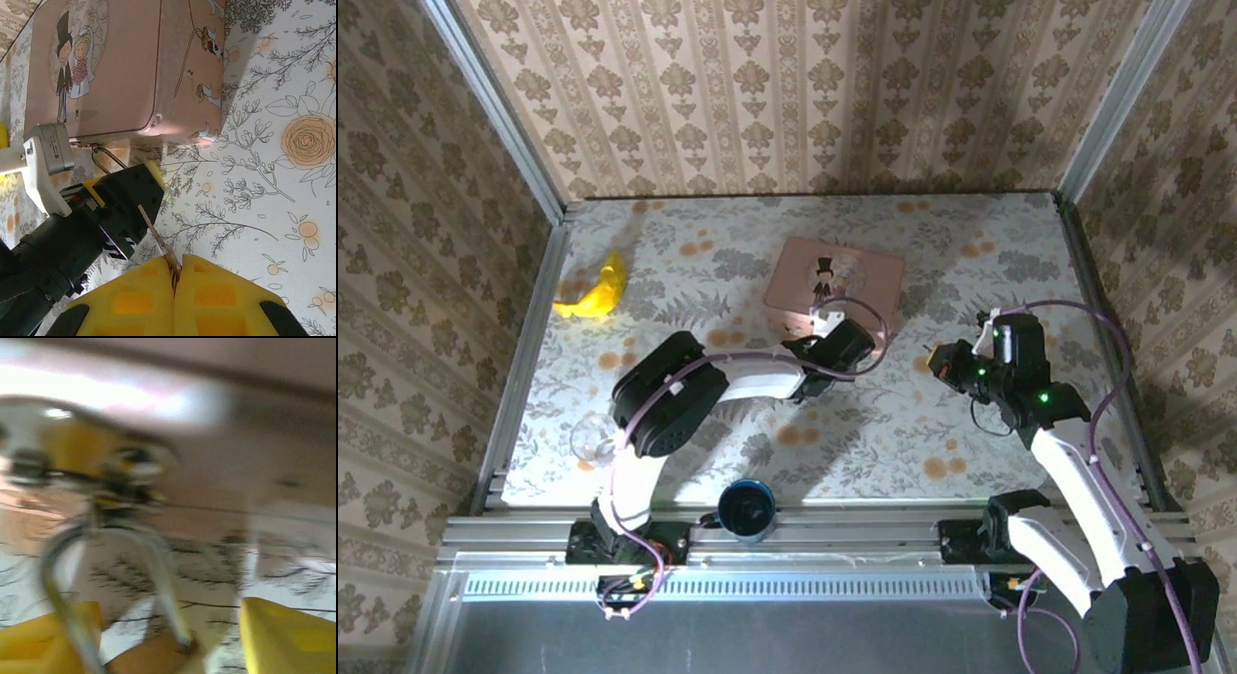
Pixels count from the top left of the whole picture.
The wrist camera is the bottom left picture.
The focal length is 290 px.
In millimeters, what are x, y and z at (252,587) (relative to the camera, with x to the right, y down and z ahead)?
(30, 29, 104)

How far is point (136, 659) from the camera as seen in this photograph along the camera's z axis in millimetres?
92

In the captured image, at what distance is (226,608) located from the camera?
10.1 centimetres

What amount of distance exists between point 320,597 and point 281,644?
5.2cm

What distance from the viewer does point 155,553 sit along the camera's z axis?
10.1 cm

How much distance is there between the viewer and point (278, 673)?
0.063 meters

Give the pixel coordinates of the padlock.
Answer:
(147, 666)

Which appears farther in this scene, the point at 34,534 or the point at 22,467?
the point at 34,534

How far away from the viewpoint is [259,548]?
10.2 centimetres

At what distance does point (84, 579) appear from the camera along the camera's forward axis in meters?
0.099

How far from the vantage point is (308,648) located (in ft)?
0.241

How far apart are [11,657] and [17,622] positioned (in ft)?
0.091

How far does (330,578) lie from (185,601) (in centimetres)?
5.5

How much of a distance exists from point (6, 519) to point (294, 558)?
0.105 meters

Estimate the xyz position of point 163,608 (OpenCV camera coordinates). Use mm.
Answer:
(-2, 35, 99)

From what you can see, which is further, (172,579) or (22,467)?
(172,579)

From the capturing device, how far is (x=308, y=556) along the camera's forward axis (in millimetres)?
101
